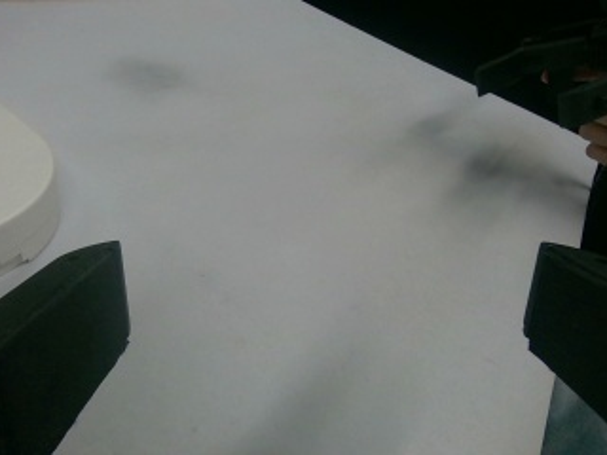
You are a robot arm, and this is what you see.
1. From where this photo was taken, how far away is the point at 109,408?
About 5.8 inches from the camera.
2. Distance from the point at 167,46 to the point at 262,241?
Around 9.9 inches, point to point.
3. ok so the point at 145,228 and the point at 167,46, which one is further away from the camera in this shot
The point at 167,46 sits farther back.
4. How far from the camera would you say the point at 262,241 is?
Roughly 9.2 inches.
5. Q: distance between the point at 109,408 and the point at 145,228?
Just about 3.7 inches.
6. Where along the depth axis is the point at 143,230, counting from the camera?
It's about 8.4 inches away.
